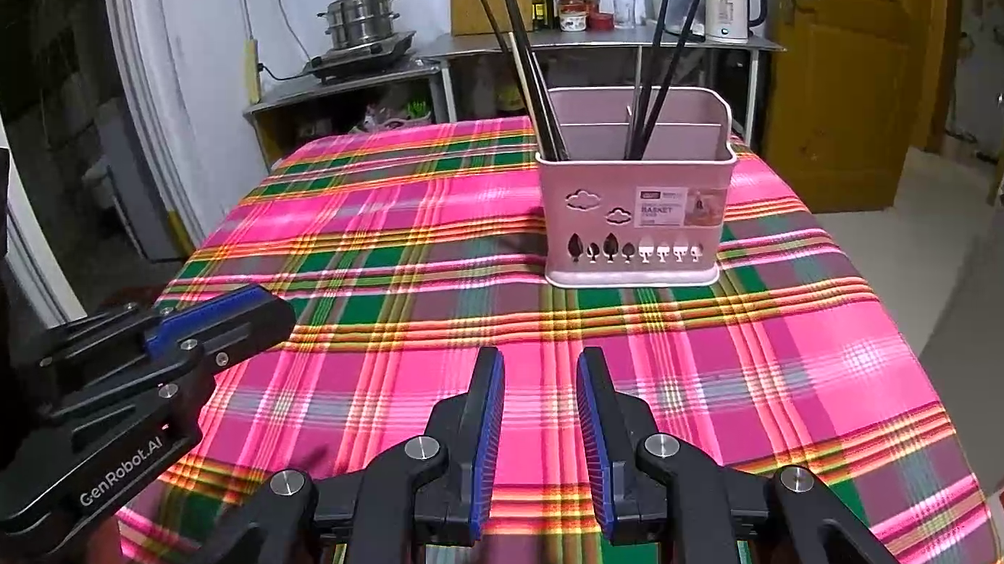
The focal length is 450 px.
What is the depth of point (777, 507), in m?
0.061
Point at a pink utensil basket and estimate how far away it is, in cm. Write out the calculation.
Location: (625, 224)
Edges: (541, 188), (729, 185)
Span in pixels = √((729 − 541)² + (188 − 185)²) = 188 px
True span ≈ 14.1 cm
Distance = focal length × true span / span in pixels = 450 × 14.1 / 188 = 33.8 cm
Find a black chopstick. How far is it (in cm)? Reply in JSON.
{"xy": [645, 138], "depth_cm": 33.0}
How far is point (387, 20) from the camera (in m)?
1.364
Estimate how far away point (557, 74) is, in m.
1.626
